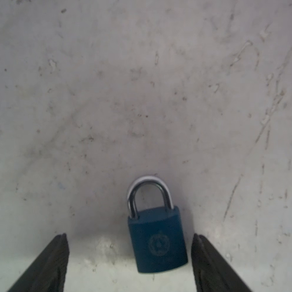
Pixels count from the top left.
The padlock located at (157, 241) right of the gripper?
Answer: yes
